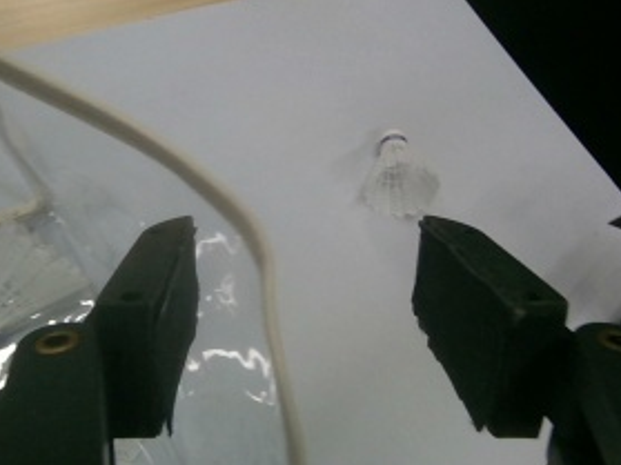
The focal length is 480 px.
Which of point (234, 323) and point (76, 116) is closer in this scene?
point (76, 116)

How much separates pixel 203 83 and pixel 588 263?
425mm

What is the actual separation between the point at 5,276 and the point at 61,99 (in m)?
0.16

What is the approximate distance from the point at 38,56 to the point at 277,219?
0.23m

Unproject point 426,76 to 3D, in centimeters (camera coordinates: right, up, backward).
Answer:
(12.3, 16.8, -53.2)

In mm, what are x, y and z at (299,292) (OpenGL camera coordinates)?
(-10, -47, -378)

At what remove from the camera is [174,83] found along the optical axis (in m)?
0.40

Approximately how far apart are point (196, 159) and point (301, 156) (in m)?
0.10

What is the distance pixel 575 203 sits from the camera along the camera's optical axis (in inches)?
21.71

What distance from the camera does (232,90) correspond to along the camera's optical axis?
0.42 meters

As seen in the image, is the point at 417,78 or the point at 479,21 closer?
the point at 417,78

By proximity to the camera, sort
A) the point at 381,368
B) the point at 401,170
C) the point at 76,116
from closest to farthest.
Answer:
the point at 76,116, the point at 381,368, the point at 401,170

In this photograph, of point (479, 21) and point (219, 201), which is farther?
point (479, 21)

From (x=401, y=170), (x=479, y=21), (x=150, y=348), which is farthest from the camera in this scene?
(x=479, y=21)

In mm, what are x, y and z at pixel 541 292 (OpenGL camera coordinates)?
(34, -9, -76)

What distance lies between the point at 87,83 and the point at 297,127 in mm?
180

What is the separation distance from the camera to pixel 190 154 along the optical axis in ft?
1.25

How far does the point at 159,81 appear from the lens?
391 millimetres

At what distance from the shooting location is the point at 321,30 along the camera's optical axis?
1.616 feet

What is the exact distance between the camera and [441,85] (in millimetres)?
536

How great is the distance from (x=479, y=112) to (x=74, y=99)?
0.49m

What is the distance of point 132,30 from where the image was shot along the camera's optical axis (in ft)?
1.30

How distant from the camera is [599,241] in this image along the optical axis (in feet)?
1.79
